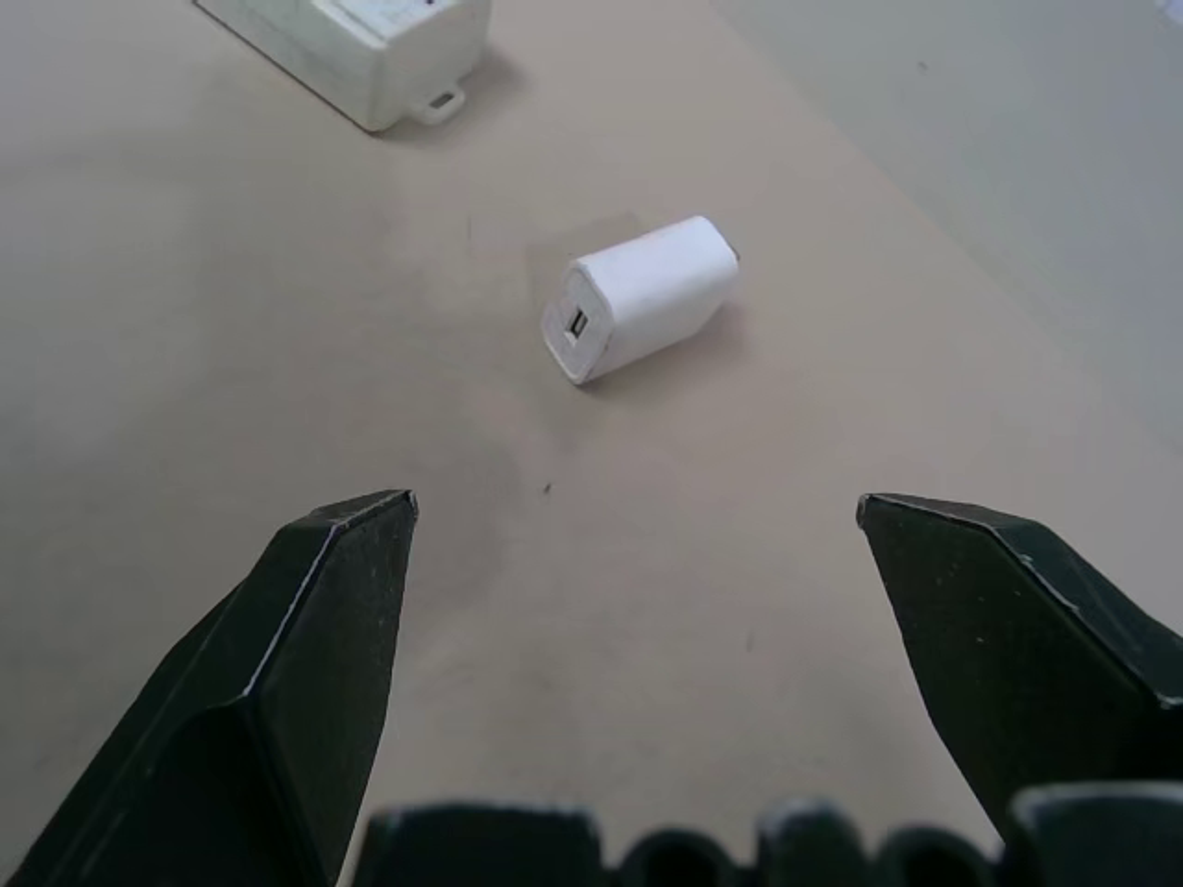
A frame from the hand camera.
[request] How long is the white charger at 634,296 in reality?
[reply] 2 inches.
